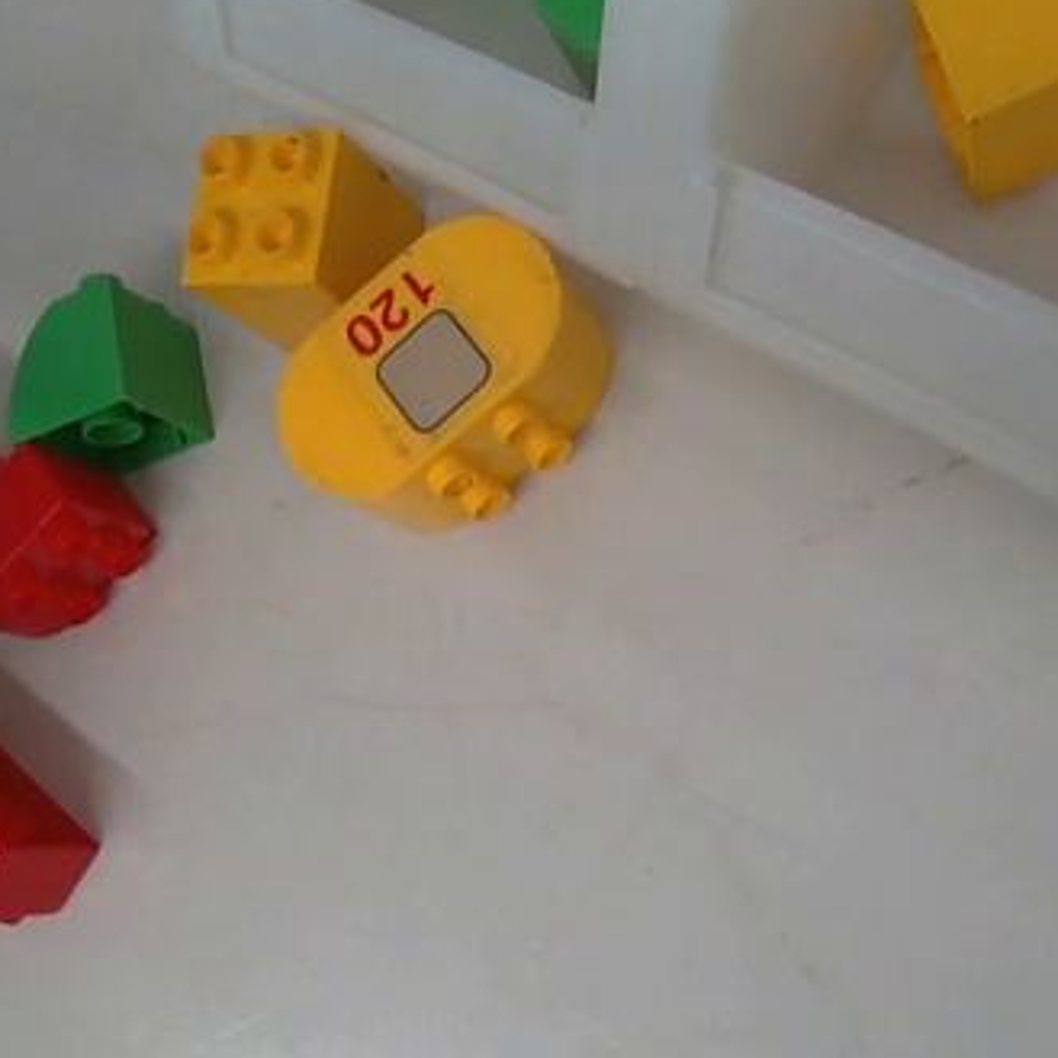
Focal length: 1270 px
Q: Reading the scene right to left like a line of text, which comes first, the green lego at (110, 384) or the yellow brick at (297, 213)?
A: the yellow brick
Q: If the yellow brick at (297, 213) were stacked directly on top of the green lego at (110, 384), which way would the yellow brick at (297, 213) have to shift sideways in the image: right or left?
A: left
